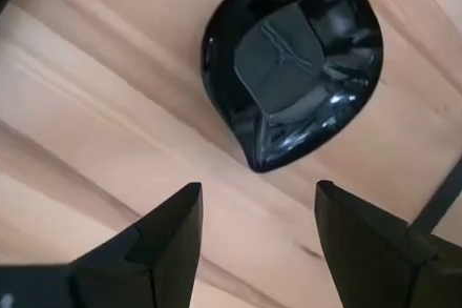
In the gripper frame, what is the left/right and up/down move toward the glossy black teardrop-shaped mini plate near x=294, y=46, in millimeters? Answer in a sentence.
The sideways and vertical offset from the gripper's axis to the glossy black teardrop-shaped mini plate near x=294, y=46 is 16 millimeters right and 44 millimeters up.
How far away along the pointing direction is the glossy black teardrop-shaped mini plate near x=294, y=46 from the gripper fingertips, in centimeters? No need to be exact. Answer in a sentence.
In the gripper's forward direction, the gap from the tips to the glossy black teardrop-shaped mini plate near x=294, y=46 measures 5 centimeters.
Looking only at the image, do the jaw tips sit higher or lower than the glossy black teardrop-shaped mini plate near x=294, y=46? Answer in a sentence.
In the image, the jaw tips appear lower than the glossy black teardrop-shaped mini plate near x=294, y=46.
